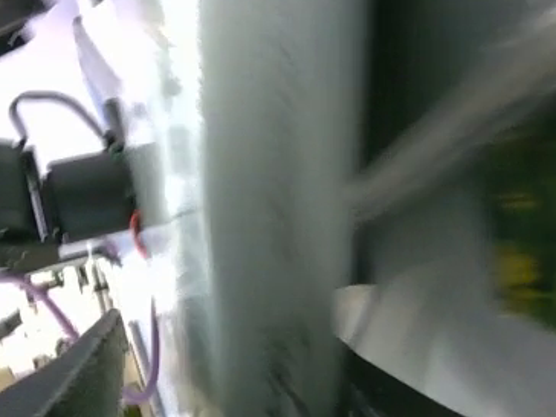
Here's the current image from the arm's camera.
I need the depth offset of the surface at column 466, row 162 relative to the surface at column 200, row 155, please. ~2.8 centimeters
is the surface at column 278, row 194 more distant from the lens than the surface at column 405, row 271 no
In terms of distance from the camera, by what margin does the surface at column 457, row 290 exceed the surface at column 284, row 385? ~3.0 centimeters
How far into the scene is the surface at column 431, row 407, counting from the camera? ~8.7 centimeters
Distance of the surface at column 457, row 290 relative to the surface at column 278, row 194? ~5.6 centimeters
